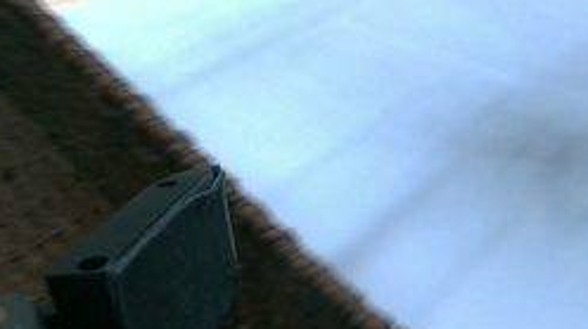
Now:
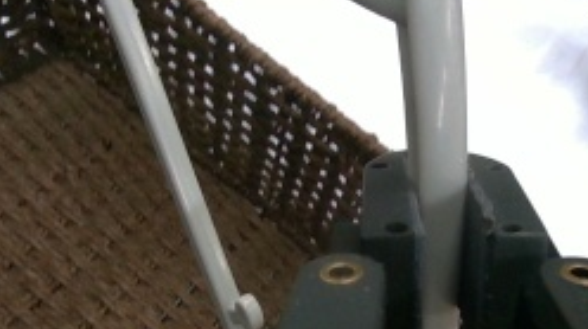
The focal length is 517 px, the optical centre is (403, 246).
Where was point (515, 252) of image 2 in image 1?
on the gripper
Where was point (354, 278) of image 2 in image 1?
on the gripper
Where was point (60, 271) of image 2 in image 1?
out of view
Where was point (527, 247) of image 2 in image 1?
on the gripper
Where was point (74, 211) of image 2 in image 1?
out of view
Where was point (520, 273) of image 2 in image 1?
on the gripper
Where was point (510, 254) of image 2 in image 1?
on the gripper
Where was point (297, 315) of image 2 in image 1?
on the gripper
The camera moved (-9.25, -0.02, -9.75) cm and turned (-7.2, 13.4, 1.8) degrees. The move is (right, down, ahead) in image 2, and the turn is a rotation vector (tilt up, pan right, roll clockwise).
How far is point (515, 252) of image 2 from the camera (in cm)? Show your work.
Match in image 1: it moves with the camera, so can't triangulate
Estimated depth ≈ 8.5 cm
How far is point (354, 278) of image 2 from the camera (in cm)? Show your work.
Match in image 1: it moves with the camera, so can't triangulate
Estimated depth ≈ 7.9 cm
